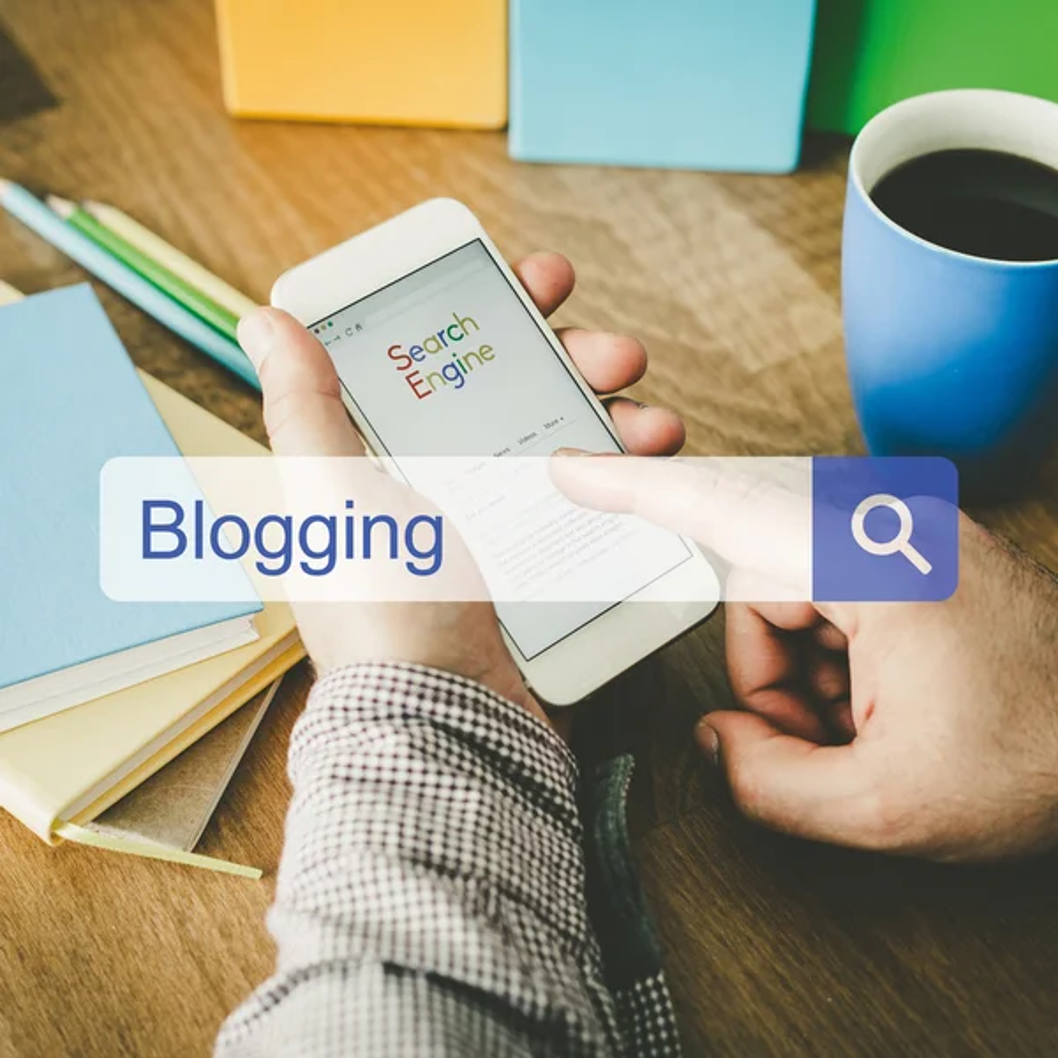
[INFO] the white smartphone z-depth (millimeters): 506
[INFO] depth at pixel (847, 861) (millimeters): 462
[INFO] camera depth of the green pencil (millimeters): 564
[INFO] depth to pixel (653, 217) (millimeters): 601
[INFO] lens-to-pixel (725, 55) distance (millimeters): 579
